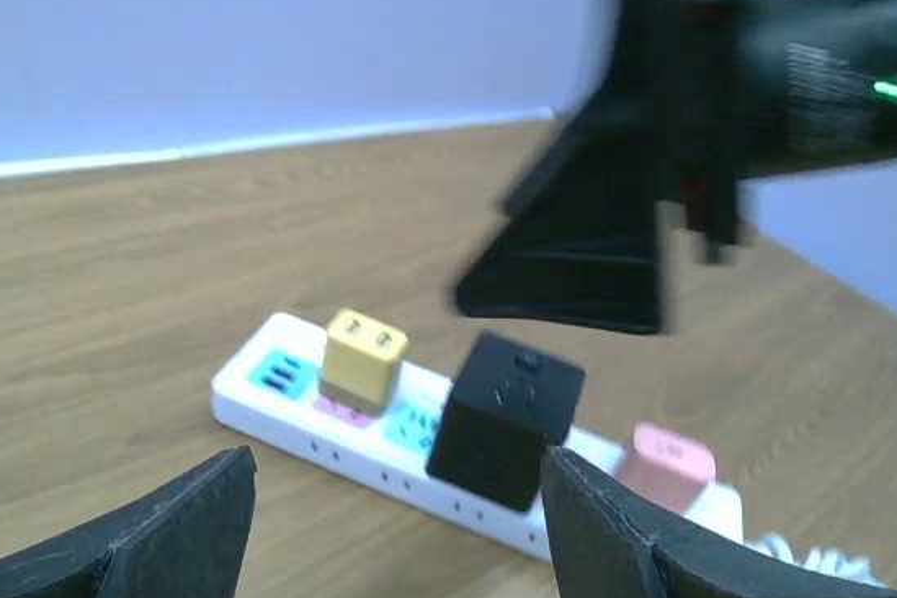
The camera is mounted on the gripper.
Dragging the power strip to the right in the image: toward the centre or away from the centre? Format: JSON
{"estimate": "toward the centre"}

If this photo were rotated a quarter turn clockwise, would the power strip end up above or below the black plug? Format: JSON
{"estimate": "above"}

